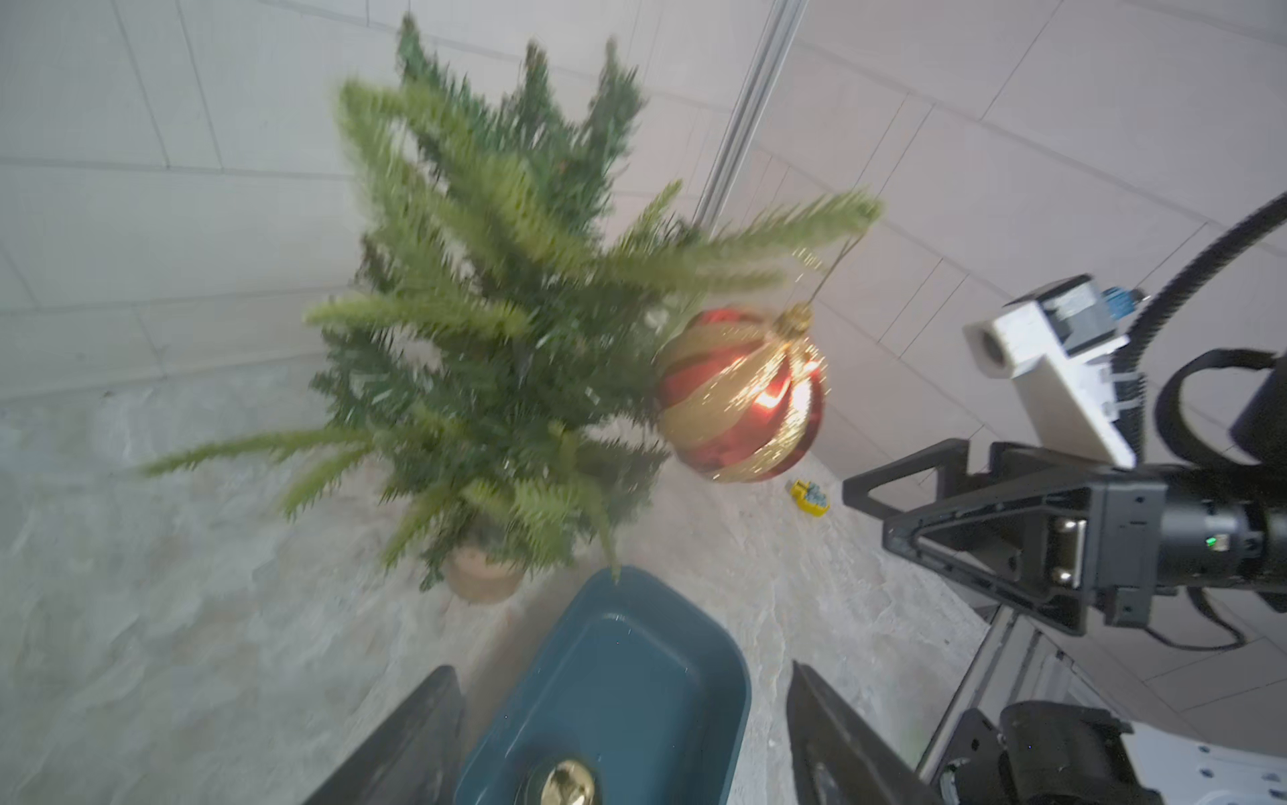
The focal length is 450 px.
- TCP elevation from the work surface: 0.321m.
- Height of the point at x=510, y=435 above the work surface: 0.245m.
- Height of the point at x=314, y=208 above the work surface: 0.153m.
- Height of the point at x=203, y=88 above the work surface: 0.249m.
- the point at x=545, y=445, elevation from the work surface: 0.252m.
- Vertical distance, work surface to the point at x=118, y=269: 0.091m.
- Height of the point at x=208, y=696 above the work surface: 0.000m.
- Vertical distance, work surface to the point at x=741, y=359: 0.332m.
